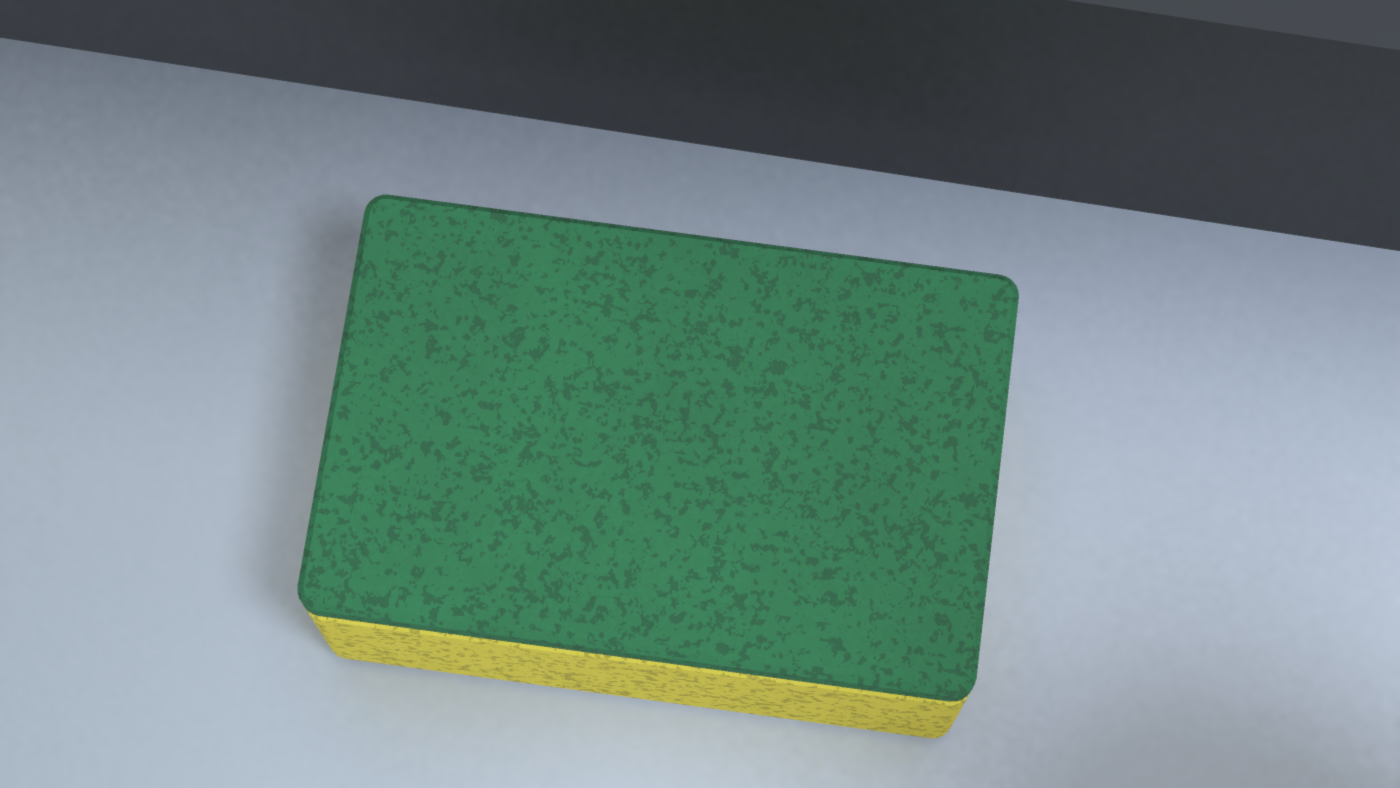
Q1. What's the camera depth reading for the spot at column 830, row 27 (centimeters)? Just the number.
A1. 40.3

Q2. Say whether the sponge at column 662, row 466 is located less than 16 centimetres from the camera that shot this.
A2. Nope

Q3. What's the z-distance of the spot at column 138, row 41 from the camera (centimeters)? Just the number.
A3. 45.2

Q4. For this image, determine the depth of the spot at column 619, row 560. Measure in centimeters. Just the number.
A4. 39.7

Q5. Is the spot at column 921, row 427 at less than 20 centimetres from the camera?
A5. Nope

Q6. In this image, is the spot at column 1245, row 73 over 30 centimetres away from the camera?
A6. Yep

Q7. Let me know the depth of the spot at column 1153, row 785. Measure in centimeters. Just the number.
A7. 42.8

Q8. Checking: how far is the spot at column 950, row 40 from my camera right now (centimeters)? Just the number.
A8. 40.1

